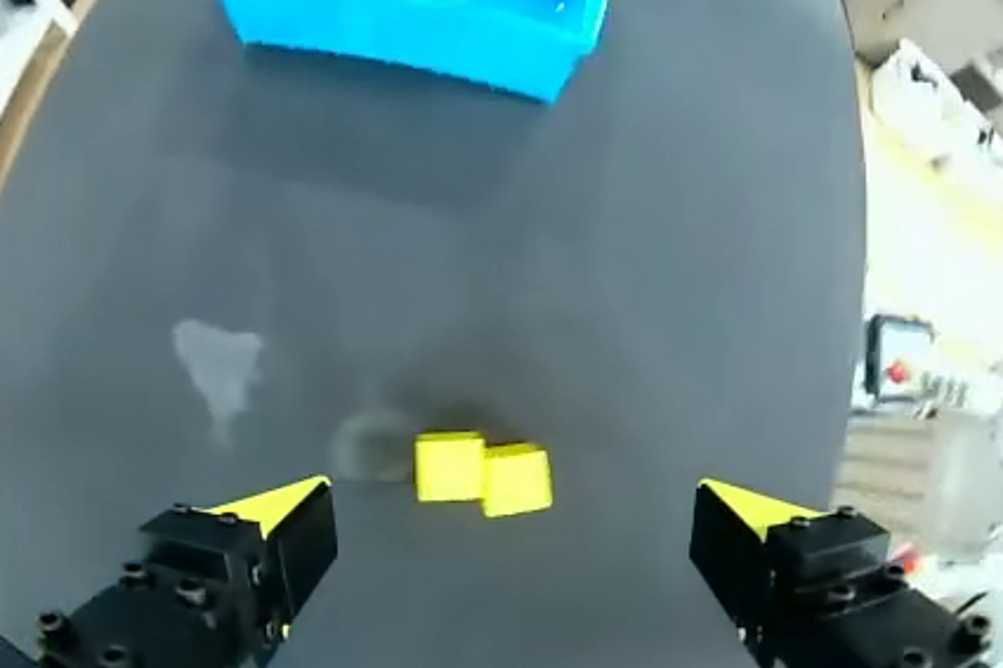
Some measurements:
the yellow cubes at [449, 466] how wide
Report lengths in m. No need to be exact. 0.03 m
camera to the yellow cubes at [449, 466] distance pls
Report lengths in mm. 230 mm
